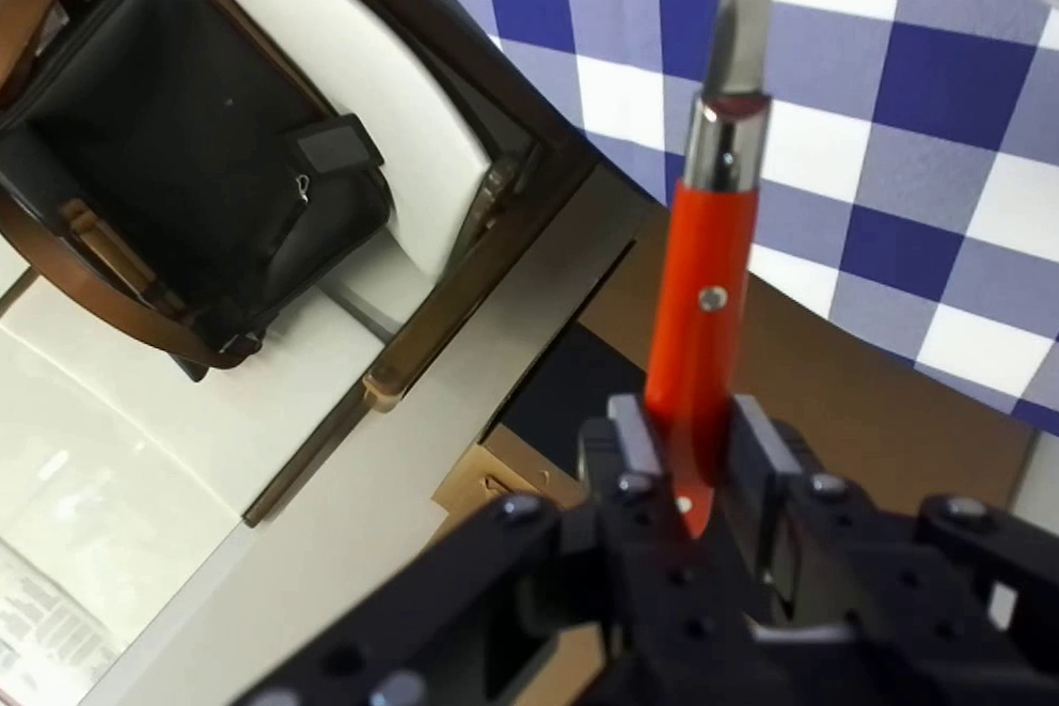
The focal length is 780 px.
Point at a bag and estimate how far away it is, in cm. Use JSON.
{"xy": [178, 187], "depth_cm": 87.5}
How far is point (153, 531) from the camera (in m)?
1.080
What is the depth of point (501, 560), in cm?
10.6
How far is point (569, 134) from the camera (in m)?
0.810
